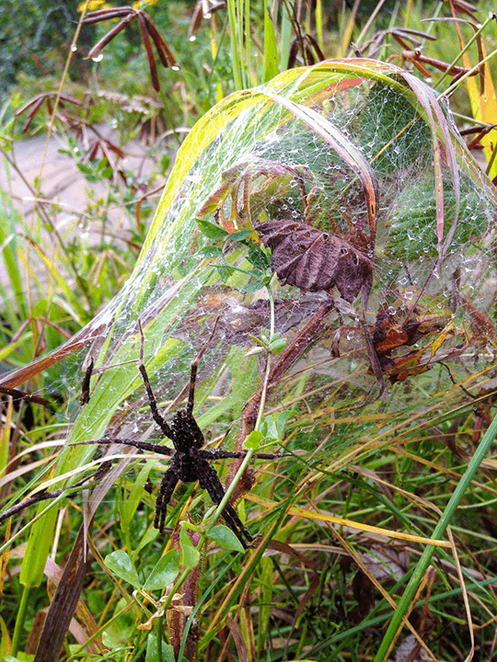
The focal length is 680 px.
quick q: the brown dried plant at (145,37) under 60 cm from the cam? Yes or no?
yes

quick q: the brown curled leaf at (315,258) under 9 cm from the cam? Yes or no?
no

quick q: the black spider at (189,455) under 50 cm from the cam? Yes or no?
yes

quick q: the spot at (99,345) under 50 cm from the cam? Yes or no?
yes

